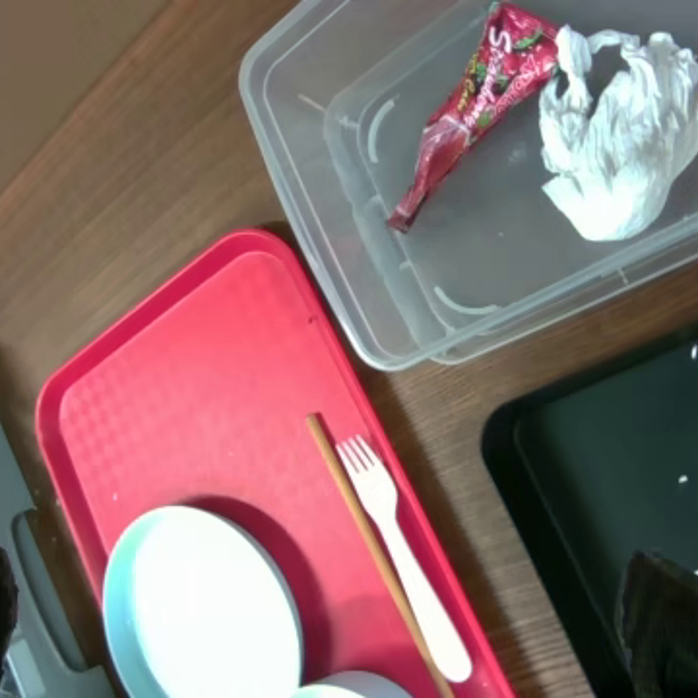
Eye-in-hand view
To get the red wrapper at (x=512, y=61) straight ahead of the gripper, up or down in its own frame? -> Up.
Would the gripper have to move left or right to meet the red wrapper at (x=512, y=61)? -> Right.
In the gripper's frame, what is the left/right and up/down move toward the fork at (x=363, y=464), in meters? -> 0.029 m right, 0.166 m down.
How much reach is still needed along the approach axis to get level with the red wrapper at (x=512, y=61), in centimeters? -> 30.6 cm.
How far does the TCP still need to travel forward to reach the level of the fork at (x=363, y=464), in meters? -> 0.267 m.
